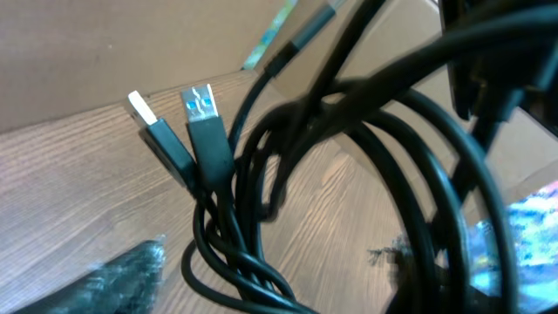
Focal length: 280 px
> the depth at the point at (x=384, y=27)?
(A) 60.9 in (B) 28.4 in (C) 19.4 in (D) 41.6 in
B
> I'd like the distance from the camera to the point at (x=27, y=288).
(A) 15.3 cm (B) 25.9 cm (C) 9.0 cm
B
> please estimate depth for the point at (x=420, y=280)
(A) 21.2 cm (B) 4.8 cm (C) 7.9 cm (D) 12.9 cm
C
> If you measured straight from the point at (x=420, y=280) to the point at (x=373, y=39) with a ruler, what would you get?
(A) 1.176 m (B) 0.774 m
B
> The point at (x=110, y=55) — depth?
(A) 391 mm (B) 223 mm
A
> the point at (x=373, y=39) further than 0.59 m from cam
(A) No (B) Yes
B
